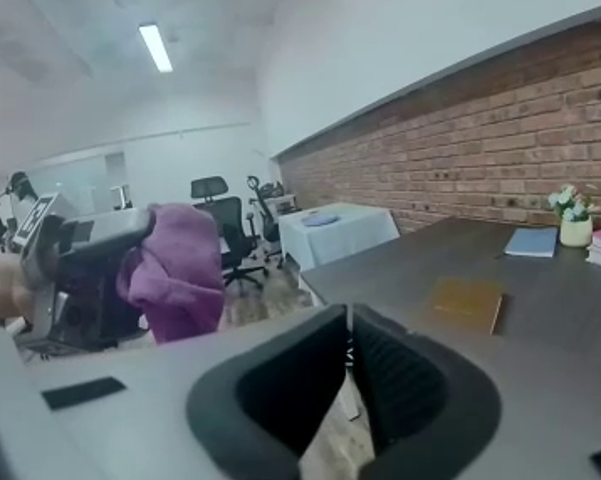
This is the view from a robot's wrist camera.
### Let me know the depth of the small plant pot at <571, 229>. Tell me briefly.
49.2 cm or so.

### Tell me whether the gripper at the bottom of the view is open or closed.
Closed, with the tips together

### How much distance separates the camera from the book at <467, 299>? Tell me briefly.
Roughly 44.9 cm from the viewpoint.

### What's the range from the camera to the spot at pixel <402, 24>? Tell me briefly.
82.2 cm or so.

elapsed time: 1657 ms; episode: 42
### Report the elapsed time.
1657 ms

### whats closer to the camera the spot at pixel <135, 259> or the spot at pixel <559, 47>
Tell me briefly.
The nearer one is the spot at pixel <135, 259>.

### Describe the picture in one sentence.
In an office with a brick wall, a device on the left holds a purple cloth near a dark desk with books and a potted plant, with office chairs and a cloth-covered table behind.

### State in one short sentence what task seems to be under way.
A purple cloth is being held up by another gripper, perhaps to move it or wipe something.

